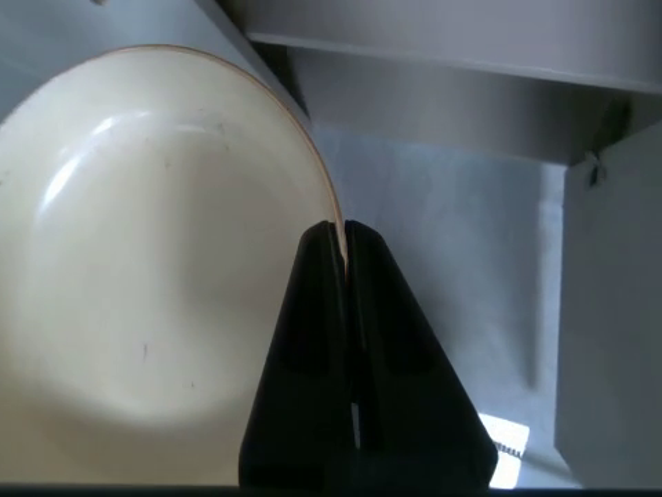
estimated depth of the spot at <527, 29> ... 439mm
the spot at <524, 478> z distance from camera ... 815mm
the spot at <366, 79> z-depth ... 724mm
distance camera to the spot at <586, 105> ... 677mm
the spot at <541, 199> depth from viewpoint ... 781mm
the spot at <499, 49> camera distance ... 445mm
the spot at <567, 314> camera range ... 669mm
